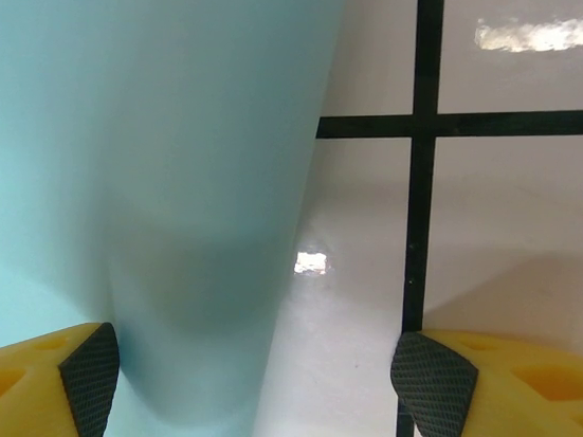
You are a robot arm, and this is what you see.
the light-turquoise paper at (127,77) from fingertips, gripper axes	Left 0.02 m; up 0.06 m; forward 0.00 m.
